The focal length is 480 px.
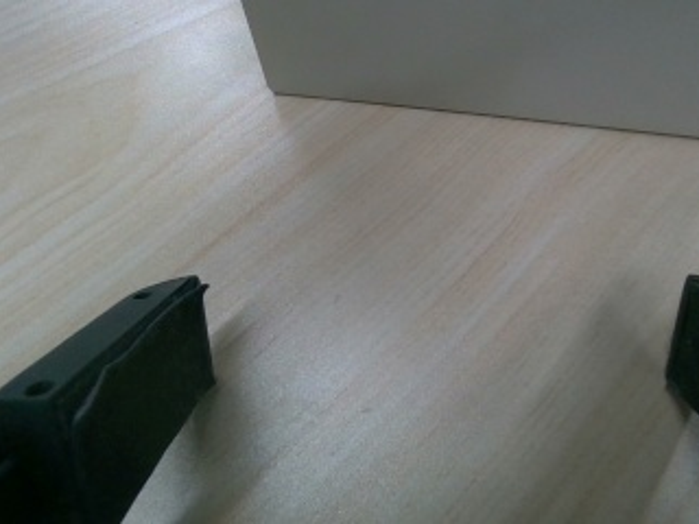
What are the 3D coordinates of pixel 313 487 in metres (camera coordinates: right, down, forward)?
(-0.007, 0.043, 0.090)

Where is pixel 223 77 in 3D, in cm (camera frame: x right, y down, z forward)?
(-3.6, -5.4, 14.2)

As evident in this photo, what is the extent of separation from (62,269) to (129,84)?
0.197 feet

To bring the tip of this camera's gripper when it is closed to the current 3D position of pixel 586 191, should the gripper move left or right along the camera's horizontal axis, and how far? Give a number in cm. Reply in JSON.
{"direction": "right", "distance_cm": 4.0}

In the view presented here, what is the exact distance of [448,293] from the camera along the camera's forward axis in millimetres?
106

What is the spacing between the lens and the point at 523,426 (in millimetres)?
91

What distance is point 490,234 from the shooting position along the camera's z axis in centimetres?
11.2

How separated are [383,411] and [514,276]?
1.67 inches

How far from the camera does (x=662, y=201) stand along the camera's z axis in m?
0.112

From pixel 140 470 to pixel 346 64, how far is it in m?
0.103

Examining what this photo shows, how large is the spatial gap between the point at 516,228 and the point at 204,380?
7.7 centimetres

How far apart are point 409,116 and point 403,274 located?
4.8 centimetres

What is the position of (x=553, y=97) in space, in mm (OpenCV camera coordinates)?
(53, -43, 119)

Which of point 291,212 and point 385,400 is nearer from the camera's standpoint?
point 385,400

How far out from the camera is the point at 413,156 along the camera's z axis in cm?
12.4

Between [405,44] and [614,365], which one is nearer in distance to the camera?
[614,365]

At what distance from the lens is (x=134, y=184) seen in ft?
0.414

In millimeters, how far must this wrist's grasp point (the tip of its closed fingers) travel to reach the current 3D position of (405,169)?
34

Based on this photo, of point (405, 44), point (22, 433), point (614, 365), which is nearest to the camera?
point (22, 433)

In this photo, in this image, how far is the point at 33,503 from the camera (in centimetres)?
6.0

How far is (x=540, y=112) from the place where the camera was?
123mm

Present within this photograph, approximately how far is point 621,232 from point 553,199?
0.058ft

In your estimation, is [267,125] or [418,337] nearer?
[418,337]

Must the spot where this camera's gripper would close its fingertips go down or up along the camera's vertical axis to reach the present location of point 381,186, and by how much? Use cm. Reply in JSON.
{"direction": "up", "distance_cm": 2.7}

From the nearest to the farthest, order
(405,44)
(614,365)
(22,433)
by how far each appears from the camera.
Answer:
1. (22,433)
2. (614,365)
3. (405,44)

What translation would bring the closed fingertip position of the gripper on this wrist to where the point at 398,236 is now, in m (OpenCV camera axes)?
(-0.008, -0.014, 0.001)

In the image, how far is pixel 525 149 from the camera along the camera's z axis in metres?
0.122
